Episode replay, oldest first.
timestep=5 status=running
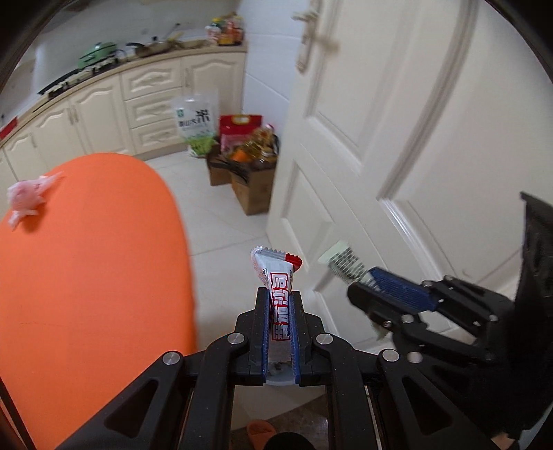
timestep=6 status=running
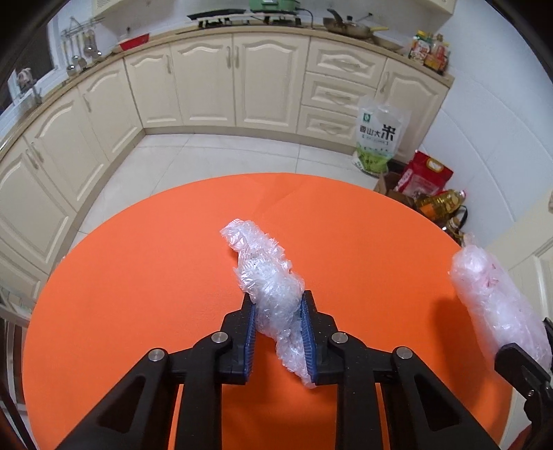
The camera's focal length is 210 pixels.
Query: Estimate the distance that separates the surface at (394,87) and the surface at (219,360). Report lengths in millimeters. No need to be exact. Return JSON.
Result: {"result_mm": 1297}
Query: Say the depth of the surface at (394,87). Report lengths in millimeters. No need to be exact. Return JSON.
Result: {"result_mm": 839}
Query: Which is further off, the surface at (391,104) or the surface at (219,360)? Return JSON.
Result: {"result": "surface at (391,104)"}
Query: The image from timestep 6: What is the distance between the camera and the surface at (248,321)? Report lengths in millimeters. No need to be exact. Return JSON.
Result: {"result_mm": 90}
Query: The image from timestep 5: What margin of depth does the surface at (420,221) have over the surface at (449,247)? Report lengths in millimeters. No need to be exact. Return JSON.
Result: {"result_mm": 62}
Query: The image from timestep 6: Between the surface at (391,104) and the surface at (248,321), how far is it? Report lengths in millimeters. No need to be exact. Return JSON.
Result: {"result_mm": 1283}
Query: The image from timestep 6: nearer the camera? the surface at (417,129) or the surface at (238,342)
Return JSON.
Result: {"result": "surface at (238,342)"}
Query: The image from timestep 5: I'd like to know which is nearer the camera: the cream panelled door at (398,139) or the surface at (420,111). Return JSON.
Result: {"result": "surface at (420,111)"}
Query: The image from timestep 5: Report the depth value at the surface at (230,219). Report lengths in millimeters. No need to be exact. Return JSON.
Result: {"result_mm": 1211}
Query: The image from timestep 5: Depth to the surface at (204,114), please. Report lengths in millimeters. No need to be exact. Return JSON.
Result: {"result_mm": 1316}
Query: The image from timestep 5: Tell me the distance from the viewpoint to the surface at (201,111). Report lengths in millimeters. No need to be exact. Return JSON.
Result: {"result_mm": 1295}
